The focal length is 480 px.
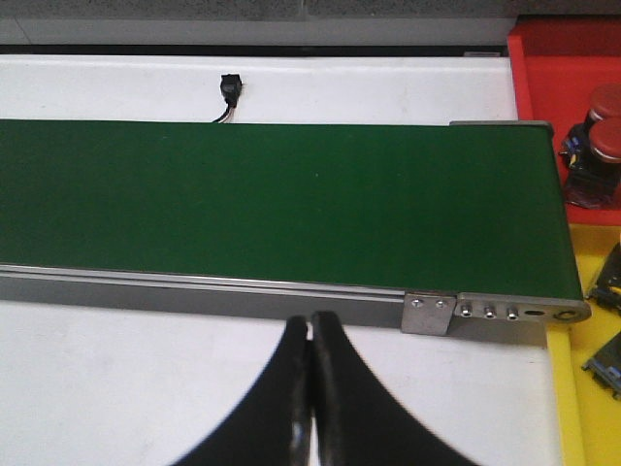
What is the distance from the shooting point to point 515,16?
1.584 ft

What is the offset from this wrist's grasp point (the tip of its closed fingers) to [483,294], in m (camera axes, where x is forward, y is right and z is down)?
(0.190, 0.109, 0.015)

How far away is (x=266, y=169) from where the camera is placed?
383mm

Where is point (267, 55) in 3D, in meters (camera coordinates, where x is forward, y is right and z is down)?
(0.571, -0.048, -0.198)

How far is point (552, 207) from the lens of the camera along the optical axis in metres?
0.34

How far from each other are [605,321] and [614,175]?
111 mm

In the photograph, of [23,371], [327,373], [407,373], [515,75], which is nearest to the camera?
[327,373]

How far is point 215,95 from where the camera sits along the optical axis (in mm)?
541

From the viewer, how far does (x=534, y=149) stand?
365 mm

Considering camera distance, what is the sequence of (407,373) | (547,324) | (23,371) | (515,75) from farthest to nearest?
1. (515,75)
2. (23,371)
3. (407,373)
4. (547,324)

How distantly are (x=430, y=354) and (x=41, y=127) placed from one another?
1.280ft

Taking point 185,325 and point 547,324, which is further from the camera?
point 185,325

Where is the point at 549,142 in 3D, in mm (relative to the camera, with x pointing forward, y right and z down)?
(369, 186, -61)

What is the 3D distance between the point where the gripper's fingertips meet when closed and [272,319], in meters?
0.28

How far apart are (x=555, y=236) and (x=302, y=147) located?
0.646 ft

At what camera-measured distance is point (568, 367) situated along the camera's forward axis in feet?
1.04

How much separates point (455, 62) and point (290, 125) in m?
0.23

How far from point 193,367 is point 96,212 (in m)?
0.14

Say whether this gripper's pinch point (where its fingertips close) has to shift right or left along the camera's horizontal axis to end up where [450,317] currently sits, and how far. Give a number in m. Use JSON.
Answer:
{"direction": "right", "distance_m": 0.096}

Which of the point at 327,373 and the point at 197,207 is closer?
the point at 327,373

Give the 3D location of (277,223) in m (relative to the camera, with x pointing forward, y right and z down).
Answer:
(0.354, -0.023, 0.001)

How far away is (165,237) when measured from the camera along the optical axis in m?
0.36

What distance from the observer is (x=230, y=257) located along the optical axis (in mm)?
342

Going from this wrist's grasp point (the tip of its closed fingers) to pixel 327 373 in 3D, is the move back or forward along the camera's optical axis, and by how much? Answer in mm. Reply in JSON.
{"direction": "back", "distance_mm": 32}

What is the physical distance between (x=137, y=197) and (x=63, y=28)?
335 mm

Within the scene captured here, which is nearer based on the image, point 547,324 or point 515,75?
point 547,324

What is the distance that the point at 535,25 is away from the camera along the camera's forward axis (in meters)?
0.49
